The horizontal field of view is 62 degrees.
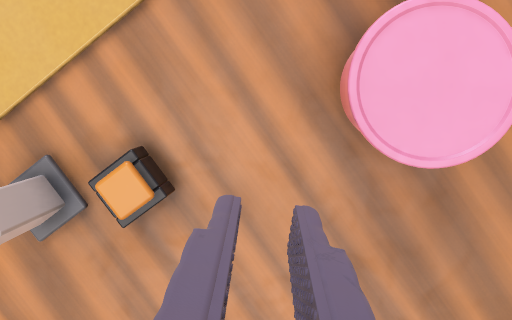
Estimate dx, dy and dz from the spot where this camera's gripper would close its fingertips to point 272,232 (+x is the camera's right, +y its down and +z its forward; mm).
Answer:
(11, 34, 178)

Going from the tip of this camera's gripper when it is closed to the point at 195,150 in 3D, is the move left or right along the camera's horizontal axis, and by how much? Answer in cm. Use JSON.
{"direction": "left", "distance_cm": 5.8}

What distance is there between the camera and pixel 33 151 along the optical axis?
1.288ft

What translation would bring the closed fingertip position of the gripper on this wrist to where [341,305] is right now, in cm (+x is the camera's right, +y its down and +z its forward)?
(2.0, 1.0, -8.6)

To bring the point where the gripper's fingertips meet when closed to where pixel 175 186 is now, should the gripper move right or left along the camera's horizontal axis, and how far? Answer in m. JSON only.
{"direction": "left", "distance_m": 0.076}

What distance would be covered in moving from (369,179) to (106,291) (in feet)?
0.869

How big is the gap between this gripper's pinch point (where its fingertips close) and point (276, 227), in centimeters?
18.0

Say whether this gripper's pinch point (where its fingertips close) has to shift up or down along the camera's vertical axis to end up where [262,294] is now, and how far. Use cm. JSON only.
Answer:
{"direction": "down", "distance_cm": 9.2}

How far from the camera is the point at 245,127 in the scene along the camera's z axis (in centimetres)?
37.2

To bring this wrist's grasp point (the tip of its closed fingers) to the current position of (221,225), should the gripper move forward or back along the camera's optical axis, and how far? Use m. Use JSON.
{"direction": "back", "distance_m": 0.042}

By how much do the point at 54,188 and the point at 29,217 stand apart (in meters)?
0.056

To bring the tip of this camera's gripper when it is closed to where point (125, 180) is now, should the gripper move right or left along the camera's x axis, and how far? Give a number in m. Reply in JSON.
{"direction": "left", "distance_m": 0.111}

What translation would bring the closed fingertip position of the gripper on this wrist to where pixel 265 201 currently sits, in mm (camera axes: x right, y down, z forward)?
(4, 6, 174)

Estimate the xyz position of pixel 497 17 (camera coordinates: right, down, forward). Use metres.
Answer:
(0.141, -0.083, 0.250)

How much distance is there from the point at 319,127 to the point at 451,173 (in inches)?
4.64

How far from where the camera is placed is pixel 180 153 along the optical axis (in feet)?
1.249

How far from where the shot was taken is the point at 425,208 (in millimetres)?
369

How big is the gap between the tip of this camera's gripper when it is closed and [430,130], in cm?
12.8

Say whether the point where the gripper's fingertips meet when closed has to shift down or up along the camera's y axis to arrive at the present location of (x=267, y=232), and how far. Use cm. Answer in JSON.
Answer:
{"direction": "down", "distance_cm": 3.4}

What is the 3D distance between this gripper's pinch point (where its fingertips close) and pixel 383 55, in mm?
131
